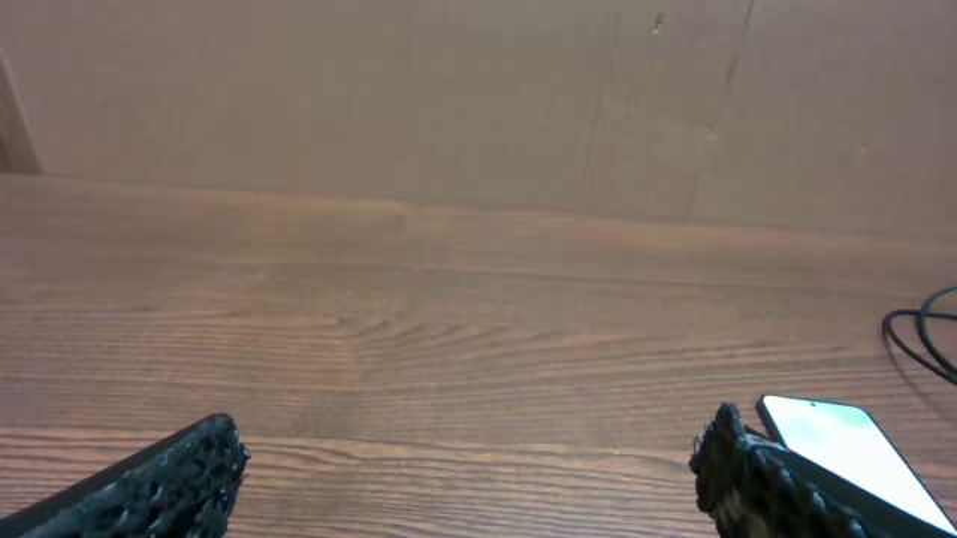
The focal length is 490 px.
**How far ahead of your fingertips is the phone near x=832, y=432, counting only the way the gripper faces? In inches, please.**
7in

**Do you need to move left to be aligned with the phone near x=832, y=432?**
no

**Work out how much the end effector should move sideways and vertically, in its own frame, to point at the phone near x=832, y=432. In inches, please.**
right: 9in; down: 7in

